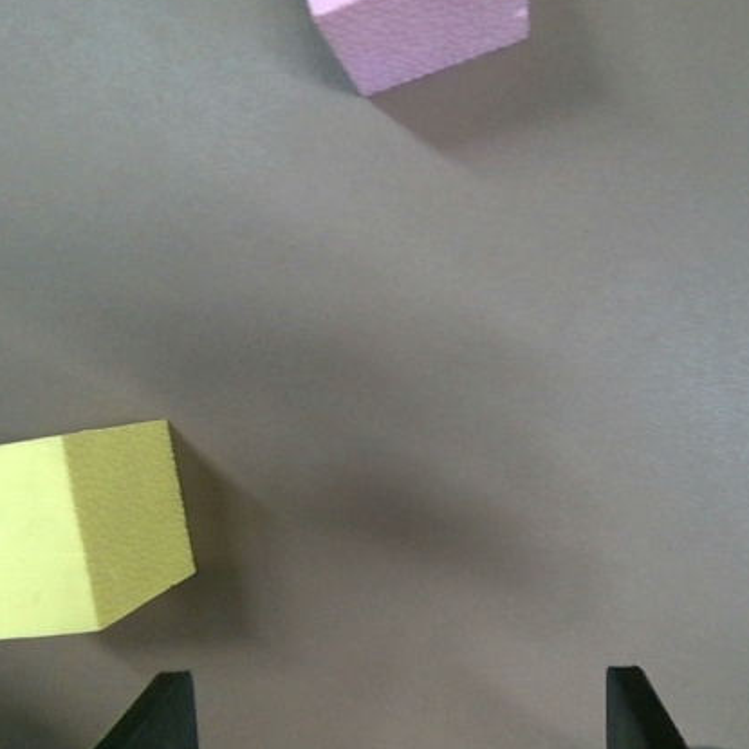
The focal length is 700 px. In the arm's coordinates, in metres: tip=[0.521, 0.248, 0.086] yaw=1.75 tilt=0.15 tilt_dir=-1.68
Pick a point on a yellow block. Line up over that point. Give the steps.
Yellow block: pixel (36, 538)
Spot straight below the gripper: (451, 568)
Offset right in the picture ≈ -0.118 m
Offset up in the picture ≈ 0.023 m
Picture right, in the arm's axes = (cos(yaw), sin(yaw)) = (cos(1.75), sin(1.75)) = (-0.178, 0.984)
Picture up, in the arm's axes = (-sin(yaw), cos(yaw)) = (-0.984, -0.178)
Move = offset right * picture right + offset up * picture up = -0.118 * (-0.178, 0.984) + 0.023 * (-0.984, -0.178) = (-0.002, -0.120) m
Goal = tip + move = (0.521, 0.248) + (-0.002, -0.120) = (0.519, 0.128) m
Distance to move = sqrt((-0.002)^2 + (-0.120)^2) = 0.120 m
Lined up before the move (within 0.02 m)? 0.120 >= 0.02, so no
